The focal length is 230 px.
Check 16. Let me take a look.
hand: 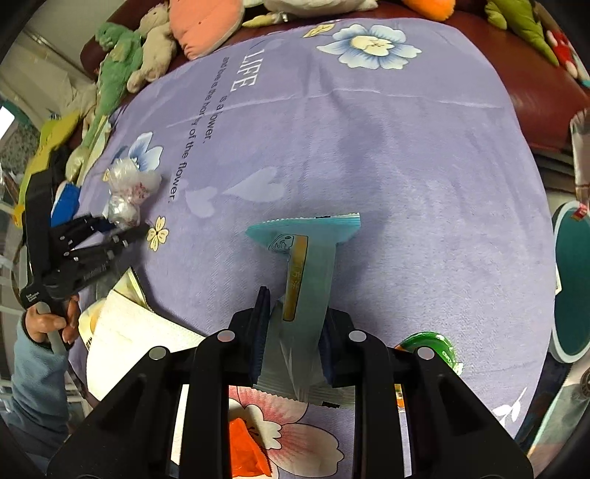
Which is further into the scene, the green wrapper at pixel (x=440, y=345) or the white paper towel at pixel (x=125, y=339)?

the white paper towel

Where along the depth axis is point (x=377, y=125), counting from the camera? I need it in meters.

0.173 m

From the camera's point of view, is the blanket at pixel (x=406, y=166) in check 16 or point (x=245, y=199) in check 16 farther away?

point (x=245, y=199) in check 16

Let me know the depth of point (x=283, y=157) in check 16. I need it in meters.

0.197 m

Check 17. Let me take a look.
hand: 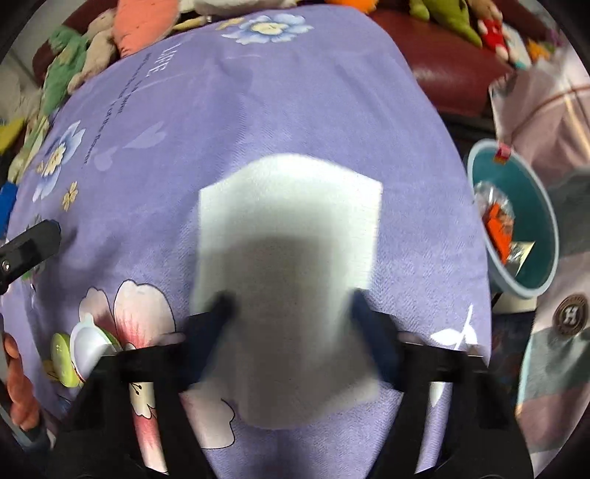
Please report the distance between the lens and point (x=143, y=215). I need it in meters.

0.149 m

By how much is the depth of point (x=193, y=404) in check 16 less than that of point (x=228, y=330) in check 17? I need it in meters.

0.075 m

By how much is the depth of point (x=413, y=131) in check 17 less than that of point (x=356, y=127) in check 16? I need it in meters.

0.028 m

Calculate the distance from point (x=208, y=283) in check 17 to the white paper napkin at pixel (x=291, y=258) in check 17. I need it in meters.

0.053 m

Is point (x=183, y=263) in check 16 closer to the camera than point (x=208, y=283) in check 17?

nope

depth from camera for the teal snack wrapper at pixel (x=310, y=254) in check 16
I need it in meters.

0.098 m

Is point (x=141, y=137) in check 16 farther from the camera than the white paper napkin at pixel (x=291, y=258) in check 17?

yep

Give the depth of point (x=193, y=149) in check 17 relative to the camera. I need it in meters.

0.163 m

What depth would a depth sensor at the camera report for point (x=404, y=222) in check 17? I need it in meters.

0.131 m

